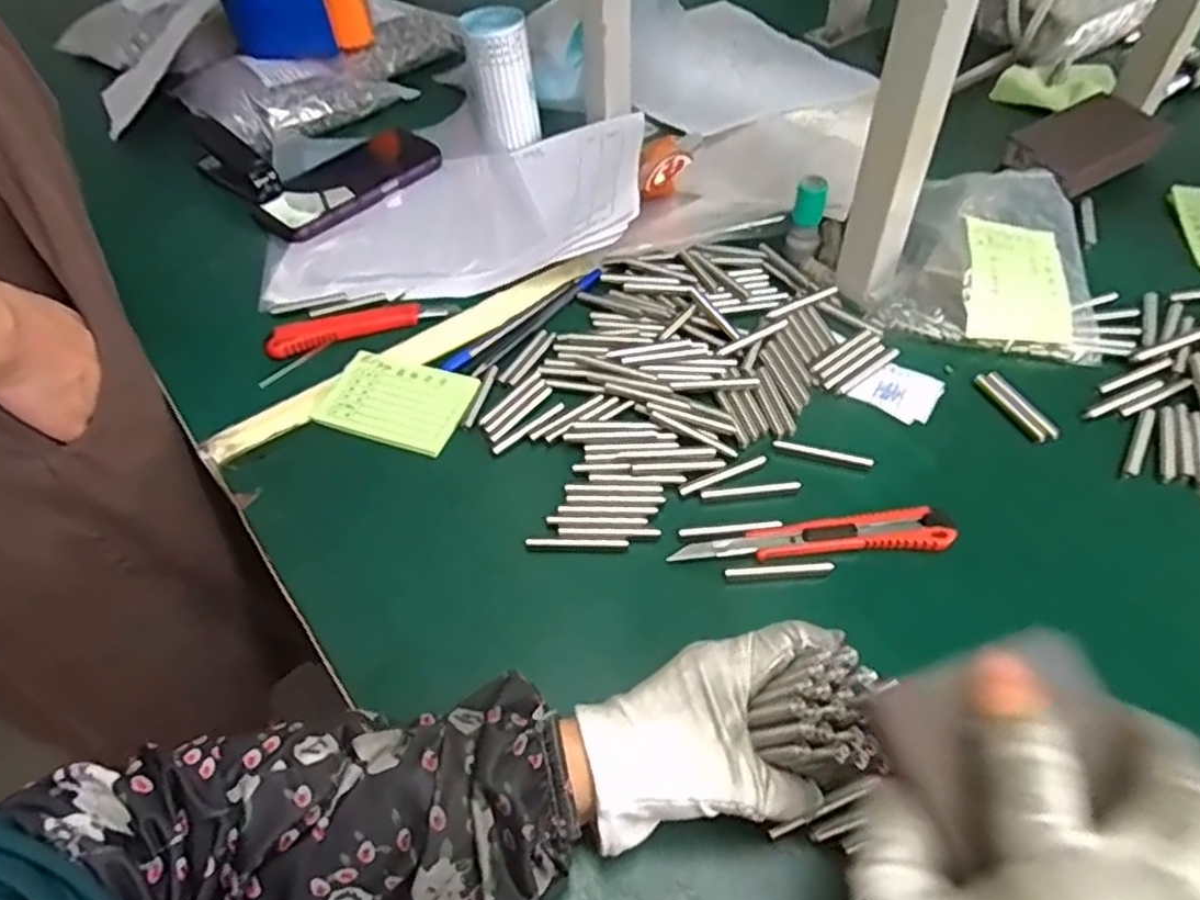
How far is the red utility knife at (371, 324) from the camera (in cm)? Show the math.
Edge pixels: (265, 351), (452, 305)
True span parallel to the image plane ~ 14.1 cm
Span in the image = sqrt((452 - 265)**2 + (351 - 305)**2) = 193 px
Focal length ~ 760 px
Depth = focal length * true span / span in the image = 760 * 14.1 / 193 = 55.5 cm
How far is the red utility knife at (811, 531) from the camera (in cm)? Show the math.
Edge pixels: (683, 545), (955, 529)
True span parallel to the image plane ~ 15.2 cm
Span in the image = sqrt((955 - 683)**2 + (545 - 529)**2) = 272 px
Depth = focal length * true span / span in the image = 760 * 15.2 / 272 = 42.5 cm
